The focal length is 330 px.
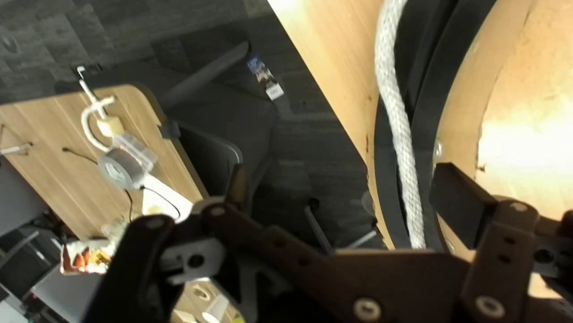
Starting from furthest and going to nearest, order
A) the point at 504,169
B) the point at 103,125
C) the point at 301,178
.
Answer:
the point at 301,178
the point at 103,125
the point at 504,169

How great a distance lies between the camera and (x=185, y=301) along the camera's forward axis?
1.445 metres

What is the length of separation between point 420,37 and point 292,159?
1.628 m

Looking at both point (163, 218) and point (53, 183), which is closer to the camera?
point (163, 218)

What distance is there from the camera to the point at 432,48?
0.293 metres

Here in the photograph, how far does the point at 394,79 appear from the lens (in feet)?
1.032

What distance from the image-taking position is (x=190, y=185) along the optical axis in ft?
3.550

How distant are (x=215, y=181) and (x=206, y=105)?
0.384 metres

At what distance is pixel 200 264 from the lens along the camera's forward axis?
0.376 feet

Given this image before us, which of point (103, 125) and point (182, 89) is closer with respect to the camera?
point (103, 125)

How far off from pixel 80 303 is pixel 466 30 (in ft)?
6.989

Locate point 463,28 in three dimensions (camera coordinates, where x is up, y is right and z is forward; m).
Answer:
(0.111, 0.146, 0.274)

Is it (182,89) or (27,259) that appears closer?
(182,89)

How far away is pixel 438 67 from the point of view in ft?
0.980

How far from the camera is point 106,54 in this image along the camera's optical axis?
205.1cm

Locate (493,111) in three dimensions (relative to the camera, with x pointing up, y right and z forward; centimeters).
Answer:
(5.8, 23.5, 37.5)

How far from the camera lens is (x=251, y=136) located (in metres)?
1.487

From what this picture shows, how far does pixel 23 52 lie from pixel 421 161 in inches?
121.71

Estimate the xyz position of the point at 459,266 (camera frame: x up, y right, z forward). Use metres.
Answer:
(-0.027, 0.045, 0.086)

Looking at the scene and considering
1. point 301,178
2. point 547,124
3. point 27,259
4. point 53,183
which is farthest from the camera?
point 27,259

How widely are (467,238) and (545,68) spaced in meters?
0.300

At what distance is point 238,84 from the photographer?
1.740m

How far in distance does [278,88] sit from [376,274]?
1617 mm
